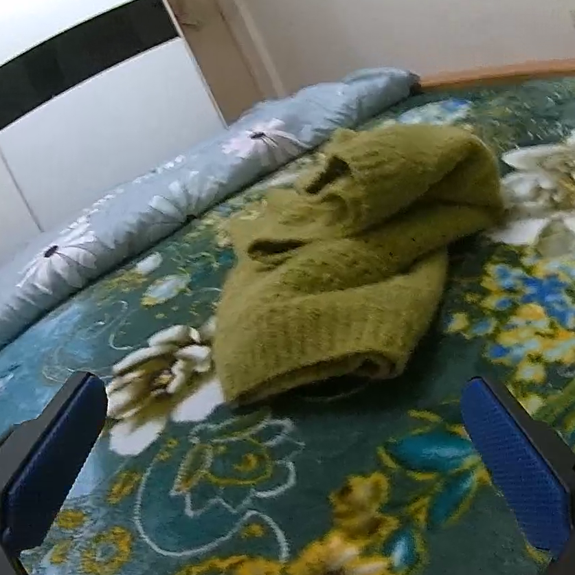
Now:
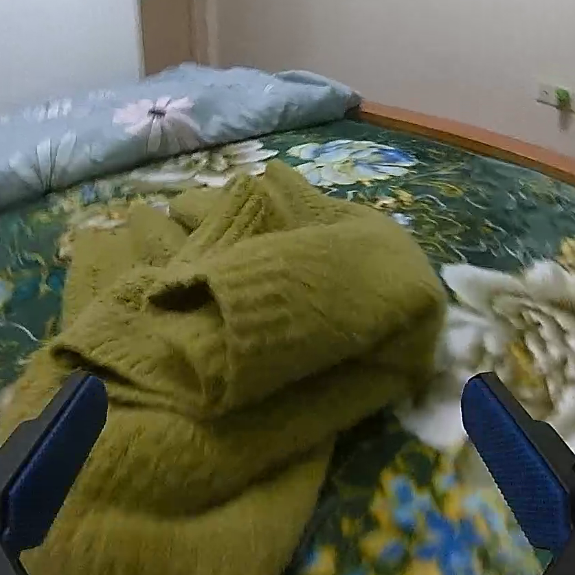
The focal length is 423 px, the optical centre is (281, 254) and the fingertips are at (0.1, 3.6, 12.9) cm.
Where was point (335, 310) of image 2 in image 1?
[410, 155]
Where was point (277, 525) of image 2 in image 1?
[419, 286]
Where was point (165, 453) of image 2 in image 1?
[337, 257]
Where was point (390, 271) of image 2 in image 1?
[441, 137]
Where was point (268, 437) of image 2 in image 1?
[399, 239]
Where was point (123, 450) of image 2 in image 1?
[311, 260]
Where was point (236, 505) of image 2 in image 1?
[389, 280]
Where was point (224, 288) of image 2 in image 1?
[345, 153]
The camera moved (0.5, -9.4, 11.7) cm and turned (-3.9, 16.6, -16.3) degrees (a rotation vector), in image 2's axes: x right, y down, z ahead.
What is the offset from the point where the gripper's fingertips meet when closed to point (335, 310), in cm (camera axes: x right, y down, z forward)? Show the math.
In image 1: (410, 155)
Lens distortion: small
With the camera's turn undone = (410, 155) rotated by (3.9, -16.6, 16.3) degrees = (312, 152)
Disparity in y = 152 - 310 = -158 px
Pixels from centre = 152 - 254 = -102 px
Depth = (focal length * move down - pixels from centre * move ahead) / disparity = (423 * (-9.4) - (-102) * 11.7) / (-158) = (-3976.2 - (-1193.4)) / (-158) = -2782.8 / (-158) = 17.6 cm
Right of the camera = (x - centre x) * depth / focal length = (335 - 281) * 17.6 / 423 = 2.2 cm
Down from the camera = (y - centre y) * depth / focal length = (310 - 254) * 17.6 / 423 = 2.3 cm
Offset = (right, down, depth) - fingertips = (2.2, 2.3, 17.6) - (0.1, 3.6, 12.9) = (2.1, -1.3, 4.7) cm
If I closed now, would that point be between the fingertips? no
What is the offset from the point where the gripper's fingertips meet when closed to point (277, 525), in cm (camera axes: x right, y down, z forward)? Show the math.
In image 1: (419, 286)
Lens distortion: too large to triangulate
Depth: about 14.3 cm
Right of the camera: about -0.2 cm
Down from the camera: about 10.8 cm
Offset = (right, down, depth) - fingertips = (-0.2, 10.8, 14.3) - (0.1, 3.6, 12.9) = (-0.3, 7.2, 1.4) cm
If I closed now, would that point be between the fingertips? no
